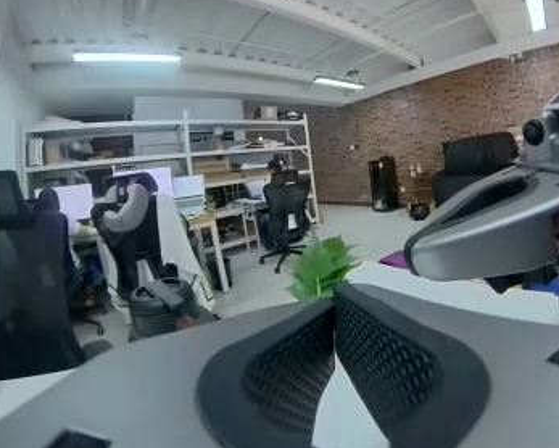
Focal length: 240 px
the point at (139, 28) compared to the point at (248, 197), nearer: point at (139, 28)
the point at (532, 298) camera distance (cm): 38
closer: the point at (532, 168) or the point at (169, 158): point at (532, 168)
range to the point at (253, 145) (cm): 354
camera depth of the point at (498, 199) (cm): 12
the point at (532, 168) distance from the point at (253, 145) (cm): 366
